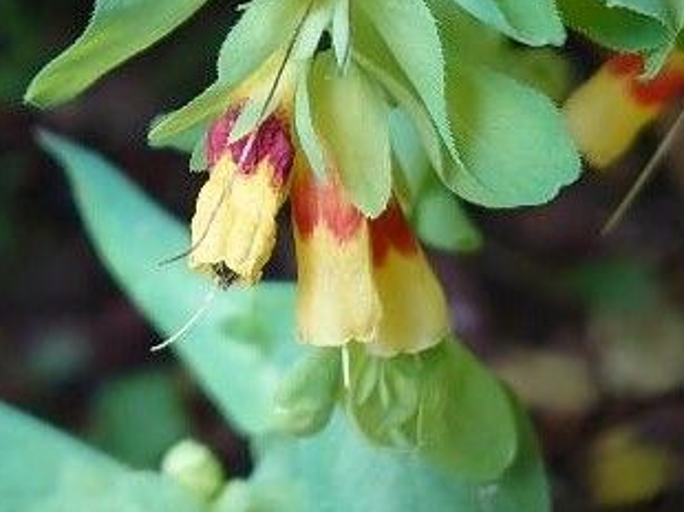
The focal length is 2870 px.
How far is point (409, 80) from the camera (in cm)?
27.0
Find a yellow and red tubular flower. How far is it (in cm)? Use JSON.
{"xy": [241, 197], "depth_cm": 25.8}
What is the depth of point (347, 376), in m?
0.29
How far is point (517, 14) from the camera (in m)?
0.26
